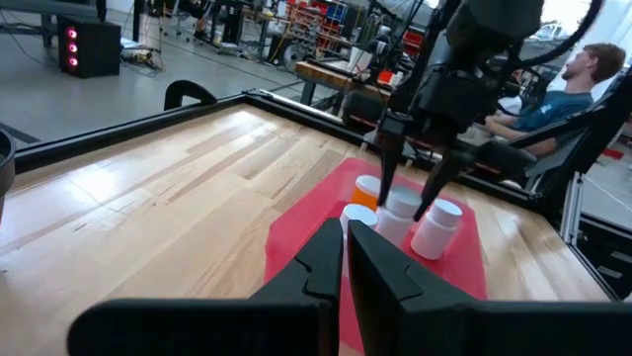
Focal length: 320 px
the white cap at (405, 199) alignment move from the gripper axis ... right 0.079 m and down 0.075 m
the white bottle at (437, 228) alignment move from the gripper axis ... right 0.133 m and down 0.130 m
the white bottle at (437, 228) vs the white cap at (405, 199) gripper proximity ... the white cap
